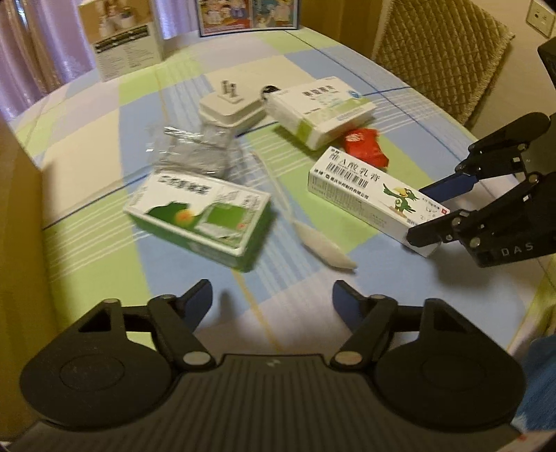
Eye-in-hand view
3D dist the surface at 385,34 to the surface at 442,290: 0.899 metres.
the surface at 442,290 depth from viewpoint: 0.182 metres.
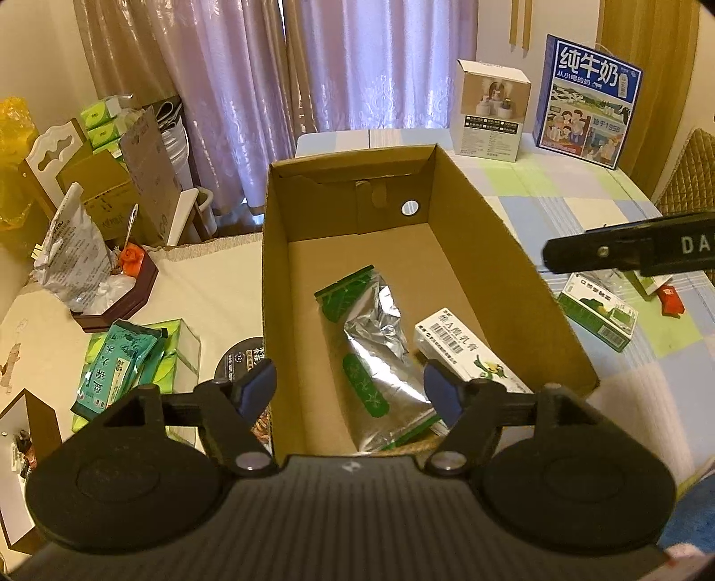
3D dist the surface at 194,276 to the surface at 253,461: 0.855 metres.
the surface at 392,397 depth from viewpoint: 0.271 metres.
